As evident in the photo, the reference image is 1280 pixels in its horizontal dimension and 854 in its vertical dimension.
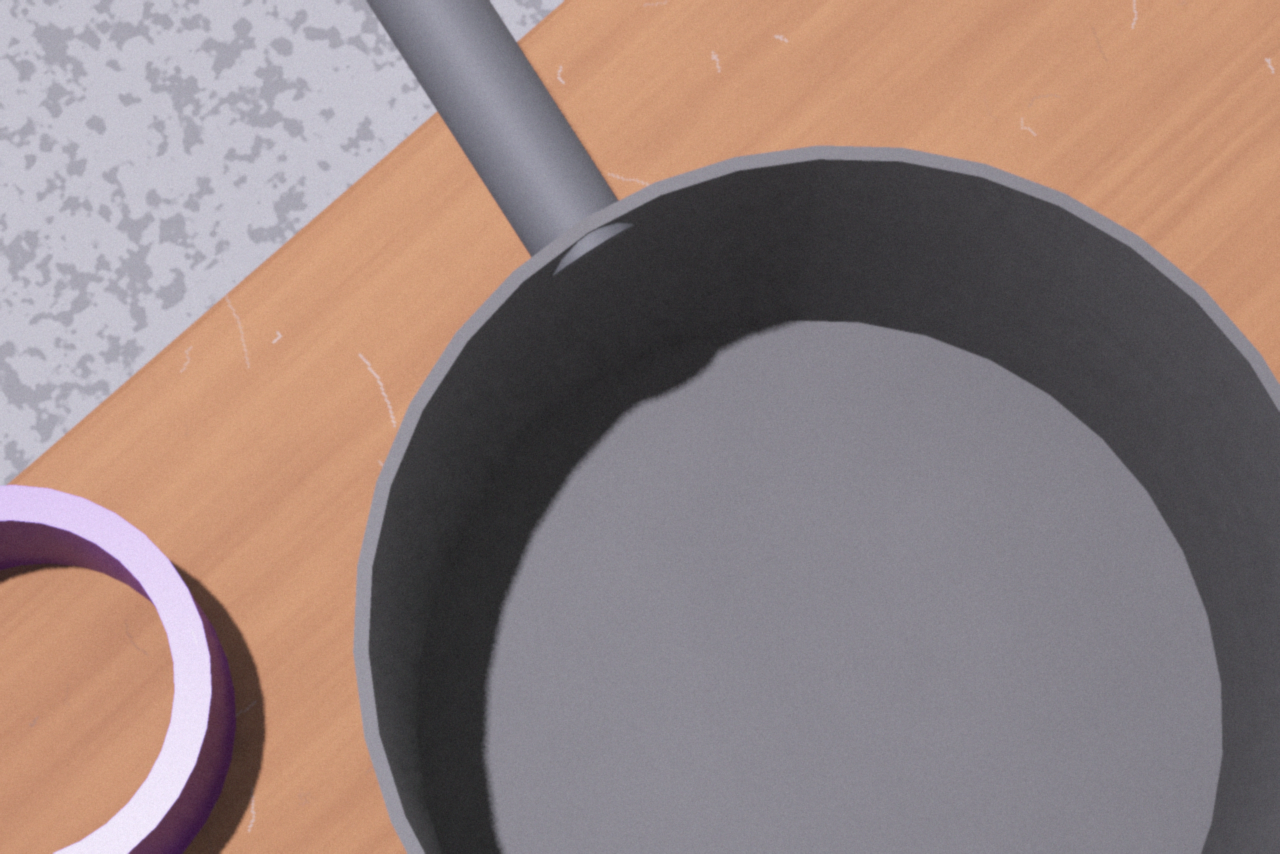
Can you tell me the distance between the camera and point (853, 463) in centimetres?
75.1

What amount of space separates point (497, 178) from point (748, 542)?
0.439 feet

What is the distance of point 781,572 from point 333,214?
0.459ft

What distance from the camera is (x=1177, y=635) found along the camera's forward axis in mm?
741

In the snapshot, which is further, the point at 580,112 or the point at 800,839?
the point at 580,112

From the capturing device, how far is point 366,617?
2.060 ft

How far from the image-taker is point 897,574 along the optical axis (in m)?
0.744

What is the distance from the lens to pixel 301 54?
1.521 meters

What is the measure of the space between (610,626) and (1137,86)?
188 millimetres

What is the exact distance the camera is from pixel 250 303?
0.763 meters

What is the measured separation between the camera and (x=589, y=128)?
0.775 meters

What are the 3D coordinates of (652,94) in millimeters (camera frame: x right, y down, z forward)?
(3, -82, 777)

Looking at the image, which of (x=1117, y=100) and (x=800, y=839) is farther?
(x=1117, y=100)

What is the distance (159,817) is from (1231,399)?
0.246 m

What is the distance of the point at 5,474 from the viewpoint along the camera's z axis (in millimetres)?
1469

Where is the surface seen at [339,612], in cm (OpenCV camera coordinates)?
(-7.1, 4.4, 74.5)

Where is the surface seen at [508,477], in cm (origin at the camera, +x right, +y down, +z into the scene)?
(-3.1, 1.2, 74.9)

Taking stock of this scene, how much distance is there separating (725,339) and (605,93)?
0.070 meters

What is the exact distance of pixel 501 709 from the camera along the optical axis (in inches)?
28.96

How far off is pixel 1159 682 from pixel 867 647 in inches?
2.70
